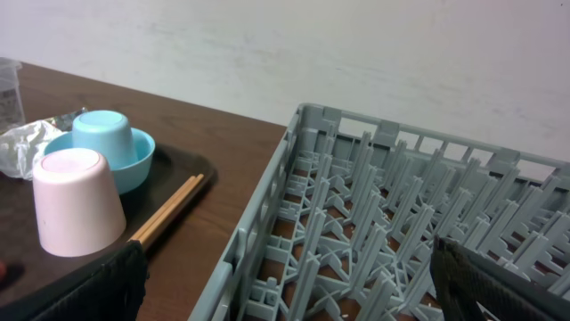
Input: Side of the brown tray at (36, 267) with respect to the end effector: left or right? Answer in a sentence.
Output: With respect to the fingers, the brown tray is located on the left.
Input: Is the light blue bowl at (129, 175) less than 50 centimeters from the gripper's fingertips? Yes or no?
Output: yes
Input: up or down in the picture so the gripper points at the brown tray
Answer in a sentence.
Output: In the wrist camera frame, the gripper points at the brown tray by going down.
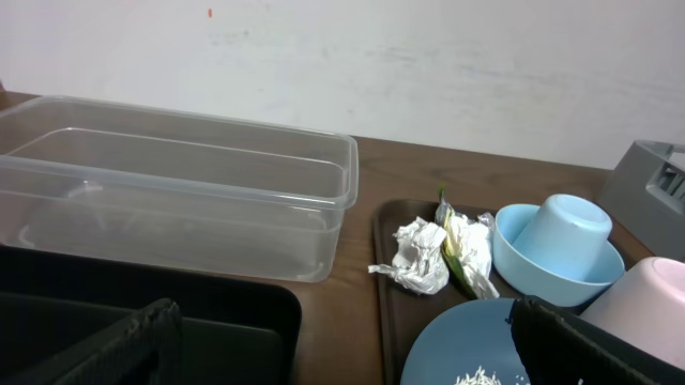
Input: Side of the black tray at (67, 294) with respect to the end effector: left or right? Answer in a sentence.
Output: With respect to the fingers, the black tray at (67, 294) is located on the left.
Input: Is the light blue bowl at (564, 292) less than 40 centimeters from the gripper's fingertips? Yes or no?
Output: yes
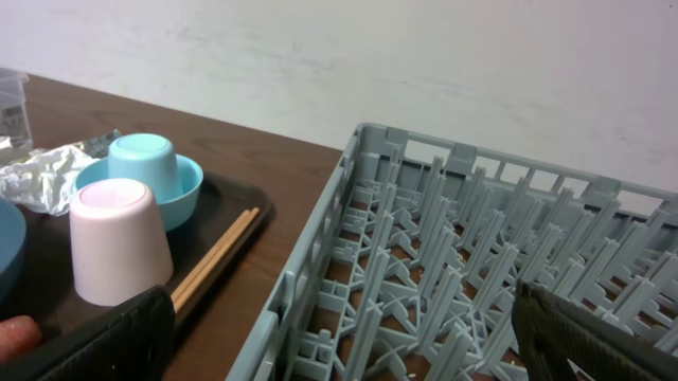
Input: Side of the carrot with respect to the end effector: left or right? Answer in a sentence.
Output: With respect to the fingers, the carrot is located on the left.
Input: Is the light blue bowl at (177, 207) less than 20 centimeters from the gripper's fingertips? Yes or no?
Output: no
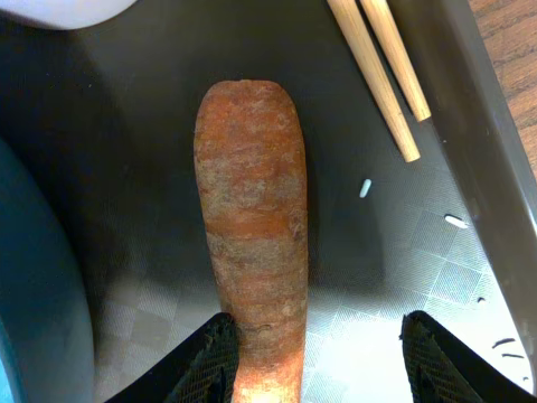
Input: Side of the light blue bowl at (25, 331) with respect to the end effector: left or right? Answer in a sentence.
Output: With respect to the fingers, the light blue bowl is located on the left.
